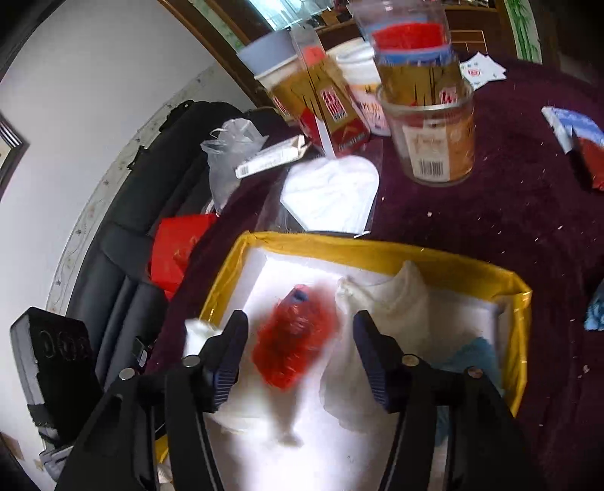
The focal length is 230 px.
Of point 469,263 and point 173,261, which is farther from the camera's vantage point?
point 173,261

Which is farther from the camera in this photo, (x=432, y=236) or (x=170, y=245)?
(x=170, y=245)

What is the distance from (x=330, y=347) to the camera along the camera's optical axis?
0.496 feet

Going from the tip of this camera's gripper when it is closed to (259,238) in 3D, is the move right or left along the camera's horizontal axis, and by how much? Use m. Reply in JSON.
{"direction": "left", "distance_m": 0.037}

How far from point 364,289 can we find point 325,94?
190mm

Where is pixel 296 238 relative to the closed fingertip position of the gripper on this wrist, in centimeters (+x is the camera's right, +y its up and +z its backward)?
(-0.4, 4.8, -4.4)

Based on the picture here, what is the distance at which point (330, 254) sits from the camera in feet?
0.545

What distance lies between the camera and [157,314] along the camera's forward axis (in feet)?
2.748

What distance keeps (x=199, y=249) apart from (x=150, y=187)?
0.859 m

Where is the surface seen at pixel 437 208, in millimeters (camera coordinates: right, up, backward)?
(113, 38, -167)

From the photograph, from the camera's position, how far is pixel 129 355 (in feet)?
2.407

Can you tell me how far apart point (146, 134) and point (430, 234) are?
1407 mm

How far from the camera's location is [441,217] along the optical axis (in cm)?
16.2

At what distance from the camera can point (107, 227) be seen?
30.46 inches

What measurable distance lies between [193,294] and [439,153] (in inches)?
11.78

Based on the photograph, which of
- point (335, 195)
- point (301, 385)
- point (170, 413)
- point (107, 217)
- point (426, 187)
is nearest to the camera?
point (170, 413)

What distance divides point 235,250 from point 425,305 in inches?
6.21

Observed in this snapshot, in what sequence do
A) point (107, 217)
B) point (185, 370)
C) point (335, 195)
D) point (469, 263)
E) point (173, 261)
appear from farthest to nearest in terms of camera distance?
point (107, 217), point (173, 261), point (335, 195), point (469, 263), point (185, 370)

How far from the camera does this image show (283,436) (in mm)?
133

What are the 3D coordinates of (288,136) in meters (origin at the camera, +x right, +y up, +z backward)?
(-0.018, 0.173, -0.311)

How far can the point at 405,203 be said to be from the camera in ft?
0.607

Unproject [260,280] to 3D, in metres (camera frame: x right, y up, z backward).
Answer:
(-0.038, -0.025, -0.215)

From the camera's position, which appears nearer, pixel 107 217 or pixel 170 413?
pixel 170 413

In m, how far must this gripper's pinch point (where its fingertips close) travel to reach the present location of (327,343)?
0.039

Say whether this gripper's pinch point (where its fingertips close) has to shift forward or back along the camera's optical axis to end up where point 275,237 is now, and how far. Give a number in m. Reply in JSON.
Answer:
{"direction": "forward", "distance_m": 0.056}

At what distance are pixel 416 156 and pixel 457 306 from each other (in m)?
0.120

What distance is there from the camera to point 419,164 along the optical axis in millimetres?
166
